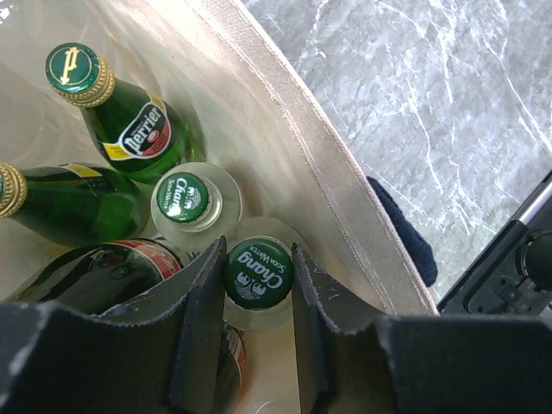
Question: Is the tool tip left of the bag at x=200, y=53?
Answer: No.

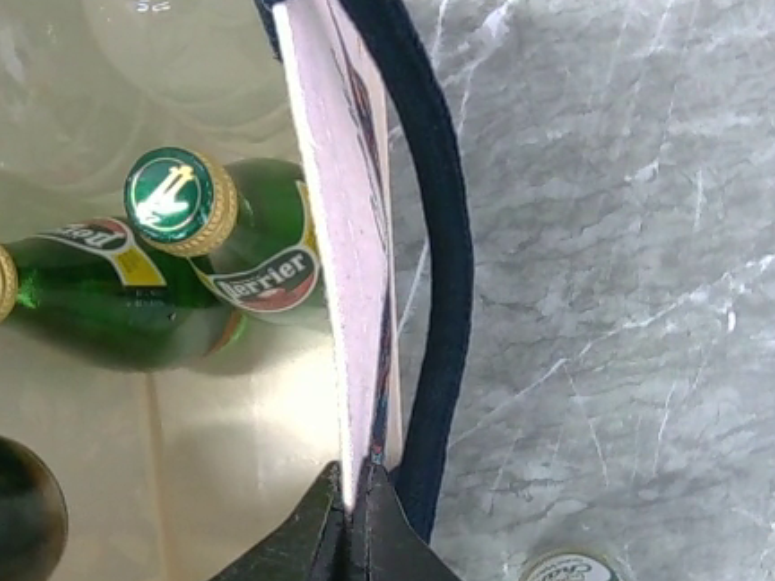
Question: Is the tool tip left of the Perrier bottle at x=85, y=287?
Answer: No.

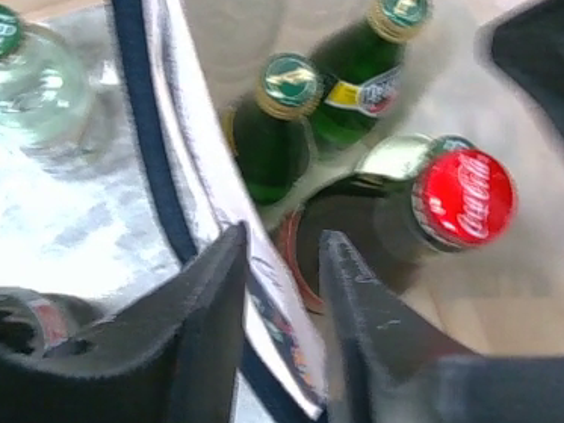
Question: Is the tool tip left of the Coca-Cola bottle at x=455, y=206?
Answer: Yes.

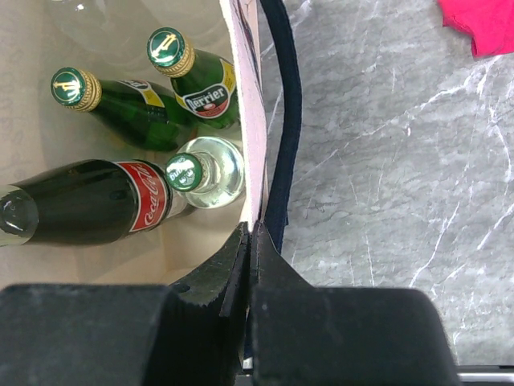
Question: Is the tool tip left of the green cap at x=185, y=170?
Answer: No.

